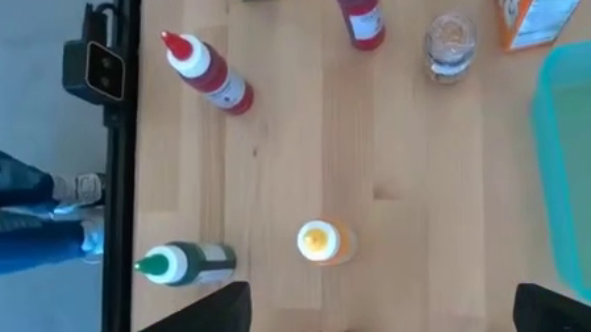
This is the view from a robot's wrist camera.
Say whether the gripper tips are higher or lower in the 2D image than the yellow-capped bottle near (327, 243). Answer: lower
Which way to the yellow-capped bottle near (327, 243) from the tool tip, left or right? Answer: left
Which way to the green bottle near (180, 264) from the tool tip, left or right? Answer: left
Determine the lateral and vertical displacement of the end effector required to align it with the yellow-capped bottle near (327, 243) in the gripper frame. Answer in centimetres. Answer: left by 2.4, down by 5.3
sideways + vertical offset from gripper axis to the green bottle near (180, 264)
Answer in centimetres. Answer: left by 13.1, down by 7.7
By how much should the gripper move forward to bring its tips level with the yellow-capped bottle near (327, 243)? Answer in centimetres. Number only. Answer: 16.8
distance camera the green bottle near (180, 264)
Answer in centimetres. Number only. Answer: 30.9
